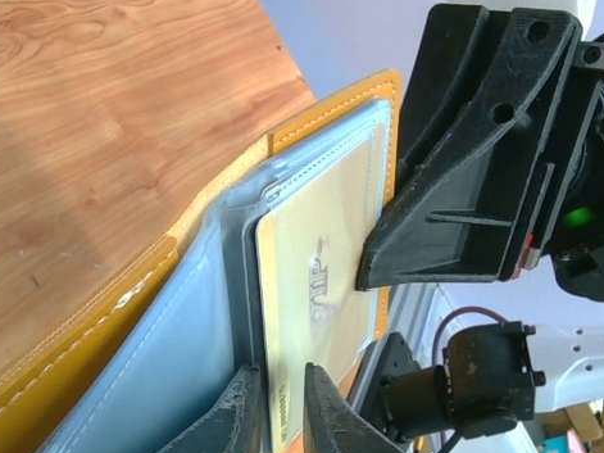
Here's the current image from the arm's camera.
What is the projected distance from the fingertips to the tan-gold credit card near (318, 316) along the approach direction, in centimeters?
1.8 centimeters
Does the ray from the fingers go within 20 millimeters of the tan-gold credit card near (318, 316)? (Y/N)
Y
